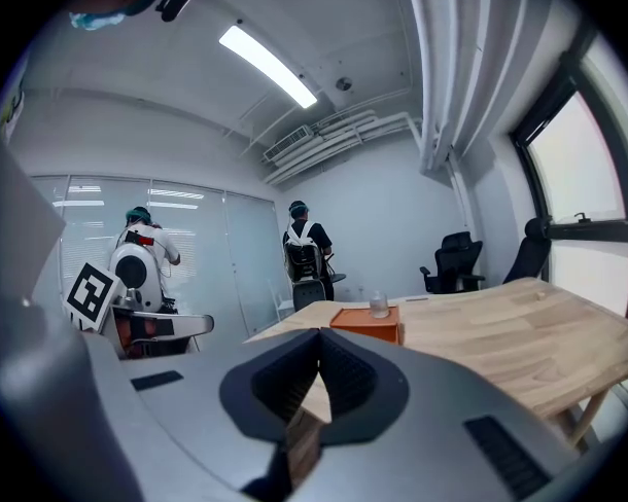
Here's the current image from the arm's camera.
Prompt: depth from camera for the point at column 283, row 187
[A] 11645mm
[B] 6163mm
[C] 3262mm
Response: C

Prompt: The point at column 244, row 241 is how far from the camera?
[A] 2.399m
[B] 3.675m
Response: A

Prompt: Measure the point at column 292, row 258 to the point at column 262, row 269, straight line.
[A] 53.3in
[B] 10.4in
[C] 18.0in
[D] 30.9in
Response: A

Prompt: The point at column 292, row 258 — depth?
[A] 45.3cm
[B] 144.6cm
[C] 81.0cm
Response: B

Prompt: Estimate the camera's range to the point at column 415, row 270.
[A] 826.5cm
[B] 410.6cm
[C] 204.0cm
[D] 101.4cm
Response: C

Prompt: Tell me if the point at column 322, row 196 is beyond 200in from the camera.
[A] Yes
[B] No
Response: B

